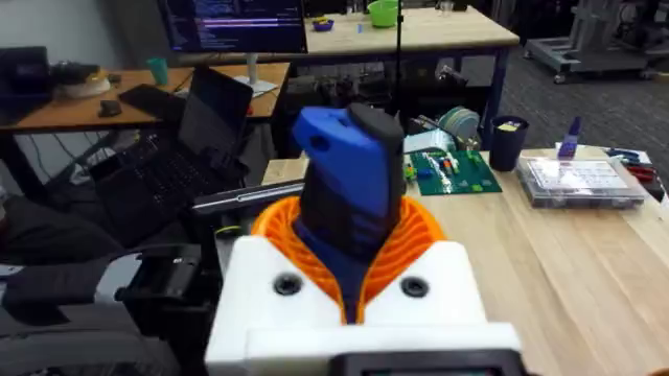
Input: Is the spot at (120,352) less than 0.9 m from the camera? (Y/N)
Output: Y.
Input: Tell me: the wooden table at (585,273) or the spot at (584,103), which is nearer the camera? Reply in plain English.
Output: The wooden table at (585,273) is closer to the camera.
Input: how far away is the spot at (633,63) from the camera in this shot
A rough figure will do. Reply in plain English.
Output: The depth is 4.4 m.
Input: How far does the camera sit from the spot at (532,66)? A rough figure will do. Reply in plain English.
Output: Maybe 5.0 m.
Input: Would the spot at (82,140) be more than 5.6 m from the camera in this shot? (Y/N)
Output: N.
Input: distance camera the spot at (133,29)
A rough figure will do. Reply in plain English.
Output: I'd say 3.6 m.
